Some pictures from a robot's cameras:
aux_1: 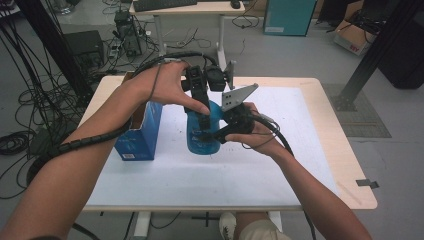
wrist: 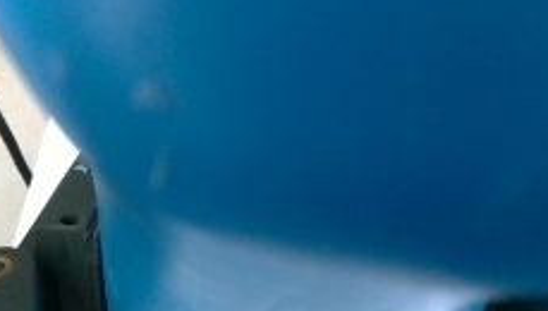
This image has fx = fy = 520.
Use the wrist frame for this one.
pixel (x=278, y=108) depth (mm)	40
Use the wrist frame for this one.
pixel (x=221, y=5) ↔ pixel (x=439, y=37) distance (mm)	15
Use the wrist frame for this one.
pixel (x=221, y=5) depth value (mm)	36
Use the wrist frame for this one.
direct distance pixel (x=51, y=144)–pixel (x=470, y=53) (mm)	364
